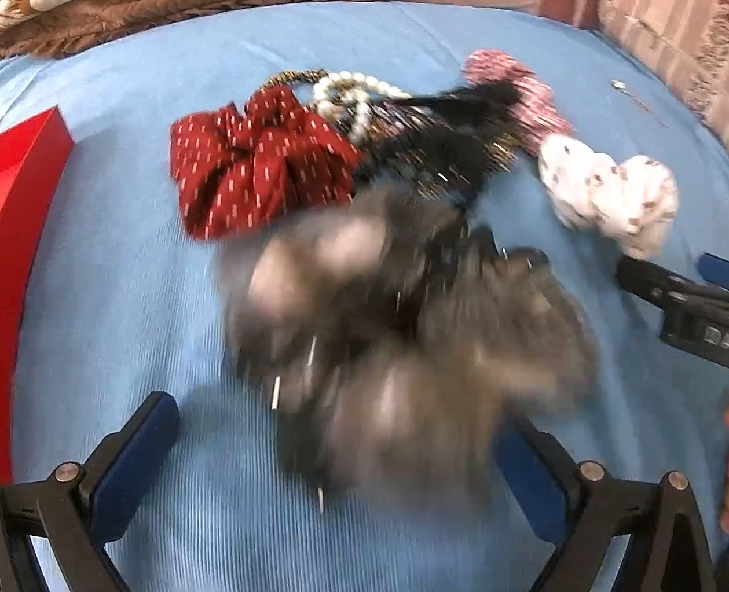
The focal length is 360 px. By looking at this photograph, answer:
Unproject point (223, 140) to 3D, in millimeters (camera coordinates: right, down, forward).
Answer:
(-61, -70, 138)

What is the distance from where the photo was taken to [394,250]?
0.10m

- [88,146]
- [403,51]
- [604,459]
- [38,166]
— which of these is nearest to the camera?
[604,459]

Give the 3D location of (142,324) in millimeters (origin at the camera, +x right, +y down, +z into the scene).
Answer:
(-88, 12, 122)

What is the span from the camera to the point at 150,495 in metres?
0.09

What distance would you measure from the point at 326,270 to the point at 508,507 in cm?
10.1

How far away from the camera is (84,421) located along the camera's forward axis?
98 mm

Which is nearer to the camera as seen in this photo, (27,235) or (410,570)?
(410,570)

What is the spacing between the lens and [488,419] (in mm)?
65

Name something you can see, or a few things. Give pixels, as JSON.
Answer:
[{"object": "blurred grey-black fuzzy hair accessory", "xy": [392, 344]}]

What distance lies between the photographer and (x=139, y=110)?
7.67 inches

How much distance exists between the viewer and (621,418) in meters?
0.12

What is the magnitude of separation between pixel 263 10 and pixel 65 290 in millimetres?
390

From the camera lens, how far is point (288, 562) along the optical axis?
0.09 meters

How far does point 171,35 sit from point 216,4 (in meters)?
0.09

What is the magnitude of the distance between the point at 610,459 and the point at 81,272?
9.84 inches

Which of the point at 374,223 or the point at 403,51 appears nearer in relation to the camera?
the point at 374,223

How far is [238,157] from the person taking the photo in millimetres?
135
